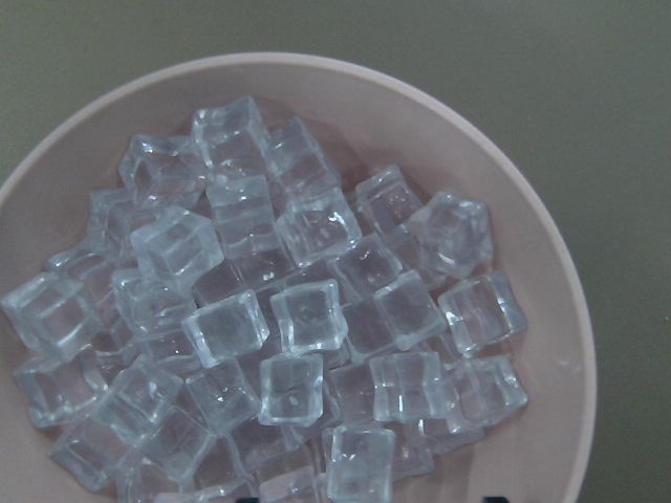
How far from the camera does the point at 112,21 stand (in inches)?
10.02

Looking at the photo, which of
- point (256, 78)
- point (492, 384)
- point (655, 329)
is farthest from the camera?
point (655, 329)

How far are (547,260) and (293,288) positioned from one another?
89 millimetres

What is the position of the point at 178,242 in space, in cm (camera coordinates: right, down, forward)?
(-5.6, -0.4, 17.5)

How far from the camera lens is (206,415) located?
0.180m

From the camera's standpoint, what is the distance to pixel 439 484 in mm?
199

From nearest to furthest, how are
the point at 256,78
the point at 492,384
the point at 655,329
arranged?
the point at 256,78 < the point at 492,384 < the point at 655,329

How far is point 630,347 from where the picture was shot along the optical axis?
24.3cm

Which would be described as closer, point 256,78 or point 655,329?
point 256,78

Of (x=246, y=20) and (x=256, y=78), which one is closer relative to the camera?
(x=256, y=78)

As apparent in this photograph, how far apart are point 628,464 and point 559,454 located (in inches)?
4.66

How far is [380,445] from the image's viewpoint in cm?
18.2

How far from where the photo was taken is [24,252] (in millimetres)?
168

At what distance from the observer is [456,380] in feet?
0.602

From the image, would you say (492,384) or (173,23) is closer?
(492,384)

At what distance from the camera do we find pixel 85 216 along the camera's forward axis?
18.1cm

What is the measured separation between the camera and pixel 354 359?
18.6 centimetres

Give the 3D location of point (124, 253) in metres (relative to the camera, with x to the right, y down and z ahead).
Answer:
(-0.076, 0.000, 0.176)

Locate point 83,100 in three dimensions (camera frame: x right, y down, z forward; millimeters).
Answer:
(-131, -80, 252)

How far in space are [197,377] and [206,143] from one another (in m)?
0.086

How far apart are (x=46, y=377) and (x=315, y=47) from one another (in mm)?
193

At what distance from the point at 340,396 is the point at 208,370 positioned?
5.1cm

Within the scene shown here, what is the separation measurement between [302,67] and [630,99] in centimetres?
18.7
